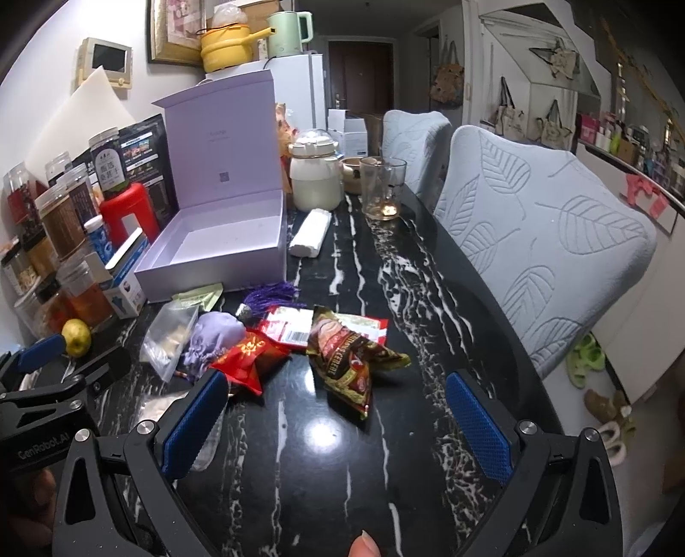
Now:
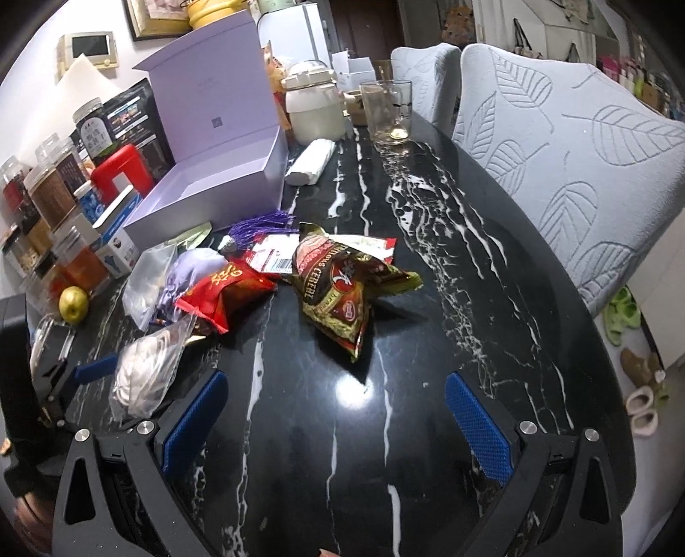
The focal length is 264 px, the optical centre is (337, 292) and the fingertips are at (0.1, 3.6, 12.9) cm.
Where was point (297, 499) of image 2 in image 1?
[321, 519]
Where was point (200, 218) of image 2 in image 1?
[212, 278]
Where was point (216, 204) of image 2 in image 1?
[229, 268]
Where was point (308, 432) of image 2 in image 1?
[327, 469]
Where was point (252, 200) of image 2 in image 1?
[262, 269]
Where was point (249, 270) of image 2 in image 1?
[267, 339]
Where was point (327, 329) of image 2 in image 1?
[344, 396]
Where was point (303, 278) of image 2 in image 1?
[327, 359]
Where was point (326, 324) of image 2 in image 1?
[344, 393]
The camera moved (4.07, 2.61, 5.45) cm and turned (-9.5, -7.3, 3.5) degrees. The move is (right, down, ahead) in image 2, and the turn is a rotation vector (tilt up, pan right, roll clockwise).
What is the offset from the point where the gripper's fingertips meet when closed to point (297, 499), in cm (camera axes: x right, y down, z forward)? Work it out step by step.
In image 1: (321, 519)
Lens distortion: too large to triangulate
Depth ≈ 11.3 cm
Right of the camera ≈ -2.2 cm
Down from the camera ≈ 11.6 cm
From the fingertips = (right, down, depth) − fingertips = (-2.2, 11.6, 11.3) − (0.1, 3.6, 12.9) = (-2.3, 8.0, -1.6) cm
Is that point where the fingertips would close? no
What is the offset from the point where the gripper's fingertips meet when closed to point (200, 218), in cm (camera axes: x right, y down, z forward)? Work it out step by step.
In image 1: (212, 278)
Lens distortion: too large to triangulate
Depth ≈ 28.3 cm
Right of the camera ≈ -16.7 cm
Down from the camera ≈ -9.0 cm
From the fingertips = (right, down, depth) − fingertips = (-16.7, -9.0, 28.3) − (0.1, 3.6, 12.9) = (-16.8, -12.6, 15.4) cm
Is that point where the fingertips would close? no
